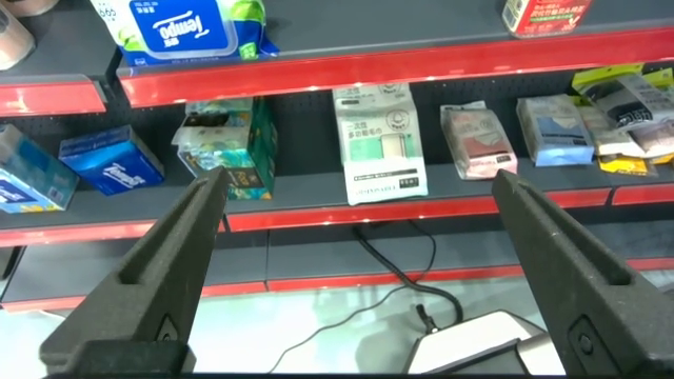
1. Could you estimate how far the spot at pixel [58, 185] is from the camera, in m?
0.815m
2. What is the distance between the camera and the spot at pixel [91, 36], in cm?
46.8cm
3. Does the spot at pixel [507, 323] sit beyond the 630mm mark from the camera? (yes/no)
yes
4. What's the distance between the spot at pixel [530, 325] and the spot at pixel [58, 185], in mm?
1216mm
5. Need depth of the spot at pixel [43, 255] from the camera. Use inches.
51.9in
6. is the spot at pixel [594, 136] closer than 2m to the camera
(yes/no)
yes
